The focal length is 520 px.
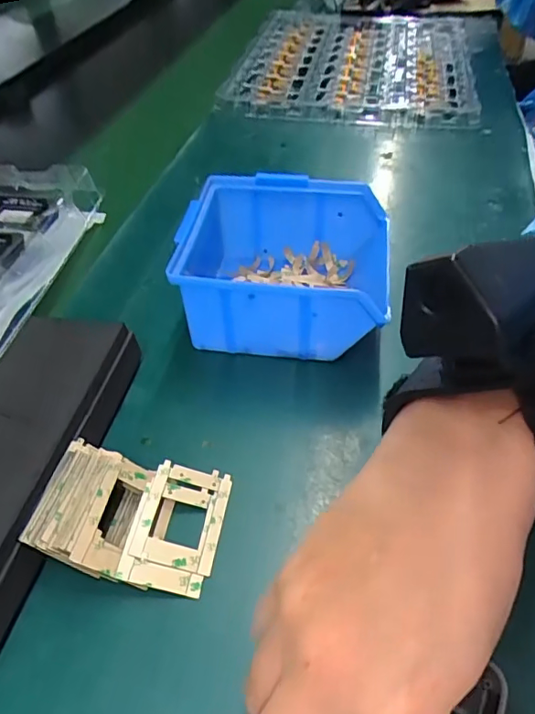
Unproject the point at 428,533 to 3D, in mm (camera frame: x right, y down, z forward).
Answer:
(49, 54, 156)

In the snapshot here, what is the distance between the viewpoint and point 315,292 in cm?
28.8

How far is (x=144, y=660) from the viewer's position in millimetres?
218

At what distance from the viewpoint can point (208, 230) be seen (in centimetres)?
38.6

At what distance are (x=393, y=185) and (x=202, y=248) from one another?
0.215m

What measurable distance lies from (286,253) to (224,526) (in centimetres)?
22.1

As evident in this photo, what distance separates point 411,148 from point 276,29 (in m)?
0.293

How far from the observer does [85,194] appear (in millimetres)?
423

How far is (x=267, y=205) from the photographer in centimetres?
38.0

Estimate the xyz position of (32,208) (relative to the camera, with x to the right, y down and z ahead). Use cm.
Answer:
(-17.7, -11.1, 40.1)

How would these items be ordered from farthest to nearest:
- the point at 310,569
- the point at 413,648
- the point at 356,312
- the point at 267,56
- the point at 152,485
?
the point at 267,56, the point at 356,312, the point at 152,485, the point at 310,569, the point at 413,648

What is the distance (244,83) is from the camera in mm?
611

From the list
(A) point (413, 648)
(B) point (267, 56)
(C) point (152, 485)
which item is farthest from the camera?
(B) point (267, 56)

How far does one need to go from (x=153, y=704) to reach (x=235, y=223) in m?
0.303

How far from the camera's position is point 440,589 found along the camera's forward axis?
5.85 inches

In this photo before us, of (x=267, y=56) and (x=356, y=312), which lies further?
(x=267, y=56)

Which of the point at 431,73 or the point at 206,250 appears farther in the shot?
the point at 431,73

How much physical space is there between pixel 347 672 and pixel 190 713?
0.331ft

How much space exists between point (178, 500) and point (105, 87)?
1336 mm

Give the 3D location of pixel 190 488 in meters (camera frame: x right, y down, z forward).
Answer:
(-0.040, 0.069, 0.270)

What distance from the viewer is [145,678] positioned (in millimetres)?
214

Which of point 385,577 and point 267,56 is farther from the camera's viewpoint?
point 267,56

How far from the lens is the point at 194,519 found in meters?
0.264
